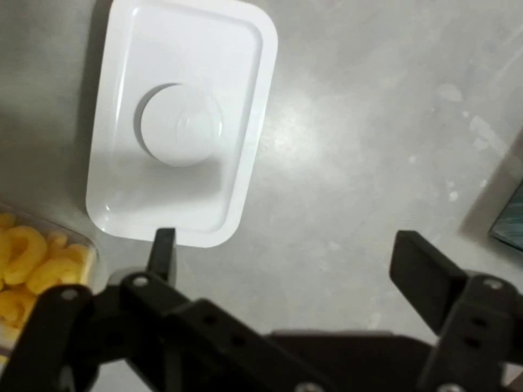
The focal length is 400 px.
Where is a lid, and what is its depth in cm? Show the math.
Position in the image: (192, 48)
Edge pixels: (95, 107), (260, 130)
Apparent size = sqrt((260 - 95)^2 + (130 - 107)^2) = 167 px
Physical size: about 10.6 cm
Distance = focal length * physical size / apparent size = 400 * 10.6 / 167 = 25.4 cm
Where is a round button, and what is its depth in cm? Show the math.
Position in the image: (182, 118)
Edge pixels: (142, 114), (219, 137)
Apparent size = sqrt((219 - 142)^2 + (137 - 114)^2) = 80 px
Physical size: about 5.1 cm
Distance = focal length * physical size / apparent size = 400 * 5.1 / 80 = 25.5 cm
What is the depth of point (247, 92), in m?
0.258
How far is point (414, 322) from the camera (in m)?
0.375
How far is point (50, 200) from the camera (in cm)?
28.6
